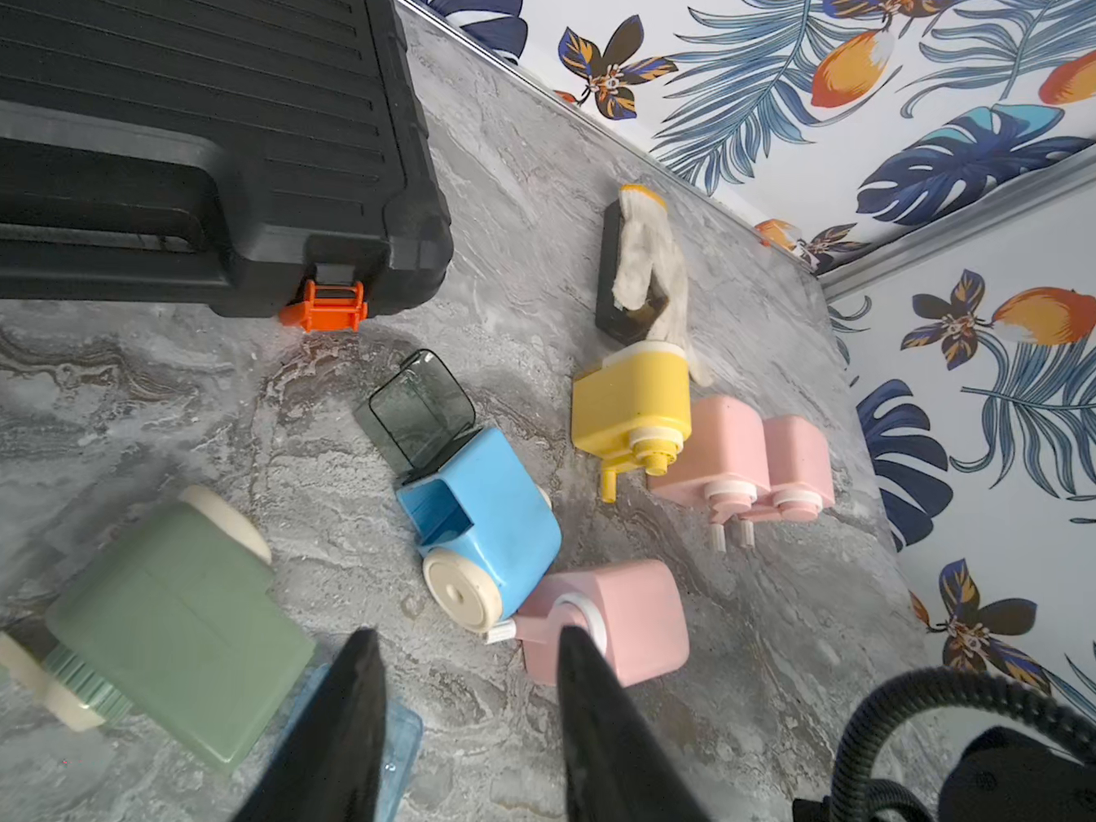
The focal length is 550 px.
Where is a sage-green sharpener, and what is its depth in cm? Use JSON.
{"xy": [177, 636], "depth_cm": 19.7}
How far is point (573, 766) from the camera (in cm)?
7.8
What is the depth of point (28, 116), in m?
0.21
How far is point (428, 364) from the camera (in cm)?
36.6
